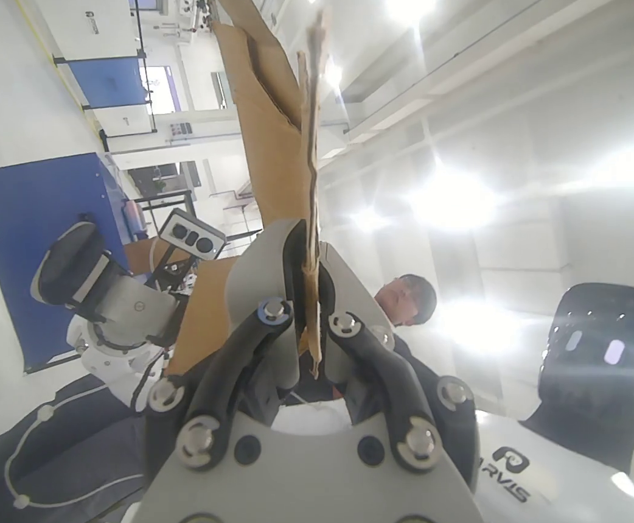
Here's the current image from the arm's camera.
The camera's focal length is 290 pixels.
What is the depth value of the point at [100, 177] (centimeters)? Estimated at 61.7 cm.
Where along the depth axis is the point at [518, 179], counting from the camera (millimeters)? About 4013 mm from the camera.
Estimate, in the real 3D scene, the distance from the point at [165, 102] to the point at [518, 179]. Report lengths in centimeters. Around 695.4 cm, point to point.
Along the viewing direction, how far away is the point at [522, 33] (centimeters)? 327.2 cm or so.
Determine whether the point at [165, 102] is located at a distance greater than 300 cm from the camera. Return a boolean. True
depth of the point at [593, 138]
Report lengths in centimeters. It's 315.0 cm away.
